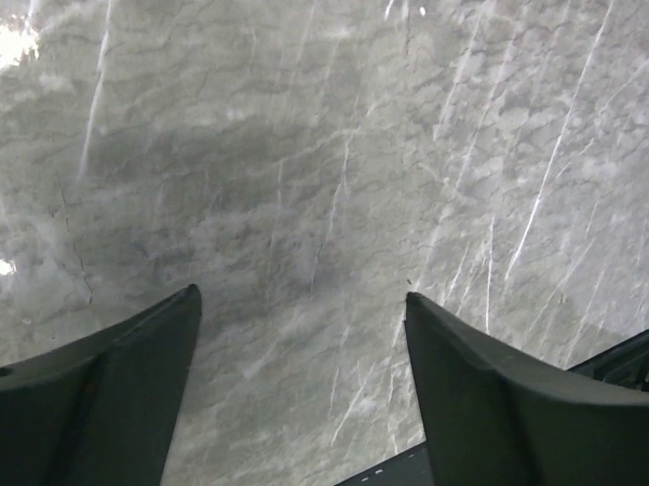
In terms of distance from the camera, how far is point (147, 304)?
0.535ft

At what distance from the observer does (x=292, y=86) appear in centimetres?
17.3

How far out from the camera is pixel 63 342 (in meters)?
0.150

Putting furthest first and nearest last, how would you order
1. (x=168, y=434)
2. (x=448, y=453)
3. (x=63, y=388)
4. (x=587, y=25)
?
(x=587, y=25) → (x=168, y=434) → (x=448, y=453) → (x=63, y=388)

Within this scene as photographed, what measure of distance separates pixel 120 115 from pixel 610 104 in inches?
12.52

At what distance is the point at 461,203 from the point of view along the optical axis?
242 millimetres

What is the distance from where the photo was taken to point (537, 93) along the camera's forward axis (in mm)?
254

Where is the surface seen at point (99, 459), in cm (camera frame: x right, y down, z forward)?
(-4.5, 4.3, 8.2)

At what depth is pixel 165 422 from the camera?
0.384 ft

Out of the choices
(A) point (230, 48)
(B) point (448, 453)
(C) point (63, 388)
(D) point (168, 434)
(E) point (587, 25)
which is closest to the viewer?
(C) point (63, 388)

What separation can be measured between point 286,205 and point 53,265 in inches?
3.58

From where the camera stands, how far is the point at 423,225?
0.231 meters

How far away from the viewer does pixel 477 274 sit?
26.6cm

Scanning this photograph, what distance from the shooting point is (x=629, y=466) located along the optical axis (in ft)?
0.156

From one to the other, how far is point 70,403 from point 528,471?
77 mm

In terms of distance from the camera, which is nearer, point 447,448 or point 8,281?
point 447,448

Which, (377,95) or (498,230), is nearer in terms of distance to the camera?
(377,95)

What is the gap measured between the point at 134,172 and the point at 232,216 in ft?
0.134

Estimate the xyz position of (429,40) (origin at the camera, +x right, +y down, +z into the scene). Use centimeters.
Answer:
(5.0, -9.7, 20.4)

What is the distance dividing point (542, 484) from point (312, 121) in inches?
6.02

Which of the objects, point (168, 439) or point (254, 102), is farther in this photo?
point (254, 102)

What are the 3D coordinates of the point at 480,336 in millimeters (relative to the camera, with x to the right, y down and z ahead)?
(38, 23, 102)
